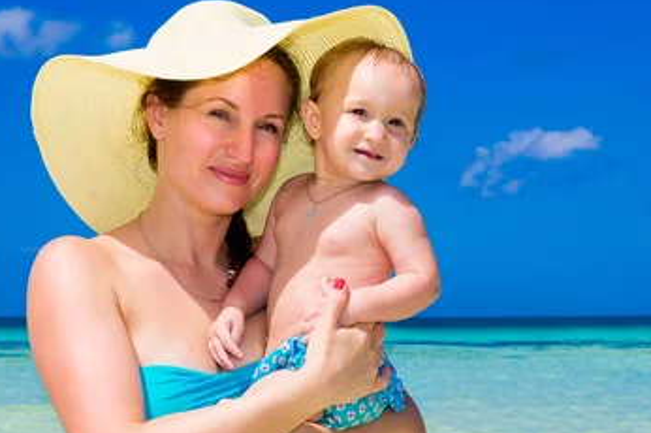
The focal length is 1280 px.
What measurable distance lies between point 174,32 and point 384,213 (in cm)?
58

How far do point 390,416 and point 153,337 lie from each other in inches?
19.5

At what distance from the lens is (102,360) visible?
218 cm

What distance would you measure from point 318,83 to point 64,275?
2.56 feet

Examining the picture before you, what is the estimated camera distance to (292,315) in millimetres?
2583

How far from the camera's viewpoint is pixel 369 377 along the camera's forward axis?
225 centimetres

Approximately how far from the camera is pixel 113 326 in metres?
2.25

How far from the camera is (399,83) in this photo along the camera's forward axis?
8.72 ft

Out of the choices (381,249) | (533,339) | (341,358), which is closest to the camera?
(341,358)

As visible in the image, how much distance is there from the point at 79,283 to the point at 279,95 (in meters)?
0.57

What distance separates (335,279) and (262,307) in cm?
41

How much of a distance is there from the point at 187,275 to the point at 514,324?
47027mm

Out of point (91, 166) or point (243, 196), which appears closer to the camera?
point (243, 196)

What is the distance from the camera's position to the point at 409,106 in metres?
2.68

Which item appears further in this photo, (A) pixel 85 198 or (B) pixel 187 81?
(A) pixel 85 198

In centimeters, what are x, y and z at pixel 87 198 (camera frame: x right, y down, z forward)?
(-58, -4, 308)

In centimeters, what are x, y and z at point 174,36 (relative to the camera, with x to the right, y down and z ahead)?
(-31, -37, 264)

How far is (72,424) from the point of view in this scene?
2173mm

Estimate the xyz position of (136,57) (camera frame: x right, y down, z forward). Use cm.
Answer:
(-38, -32, 258)

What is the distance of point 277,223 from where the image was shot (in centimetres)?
281

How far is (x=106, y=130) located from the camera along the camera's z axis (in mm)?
2940

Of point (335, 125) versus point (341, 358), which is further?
point (335, 125)

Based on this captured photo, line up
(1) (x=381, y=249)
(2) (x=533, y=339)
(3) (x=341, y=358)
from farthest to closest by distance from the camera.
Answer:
1. (2) (x=533, y=339)
2. (1) (x=381, y=249)
3. (3) (x=341, y=358)
